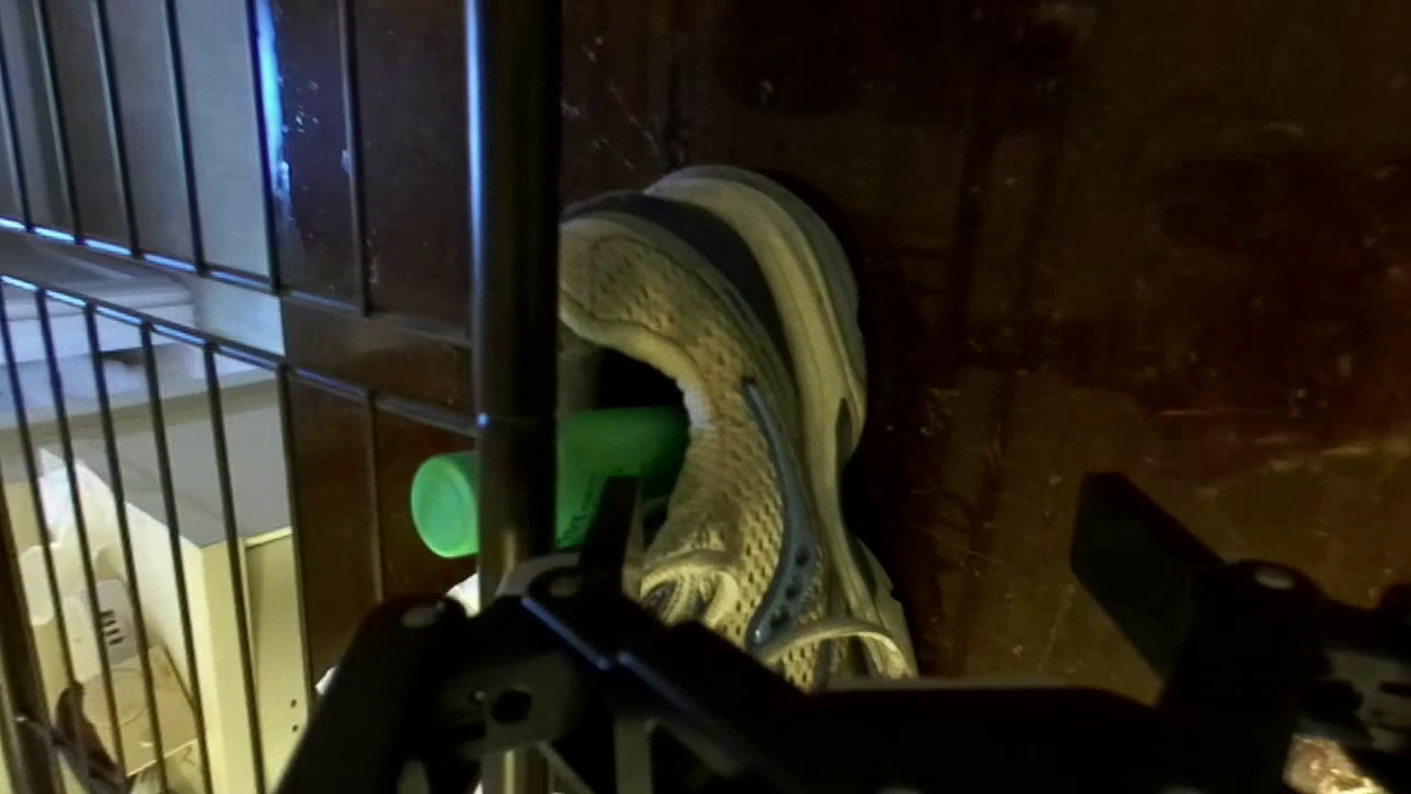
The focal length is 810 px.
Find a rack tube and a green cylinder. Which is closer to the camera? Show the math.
Rack tube: pixel (515, 275), depth ~ 13.5 cm
Green cylinder: pixel (616, 453), depth ~ 21.4 cm
Depths: 13.5 < 21.4
Closer: rack tube
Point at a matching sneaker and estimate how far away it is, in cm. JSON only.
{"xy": [762, 441], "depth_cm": 21.5}
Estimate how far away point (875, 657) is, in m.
0.251
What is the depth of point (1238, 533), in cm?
21.8
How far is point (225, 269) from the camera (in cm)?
45.7
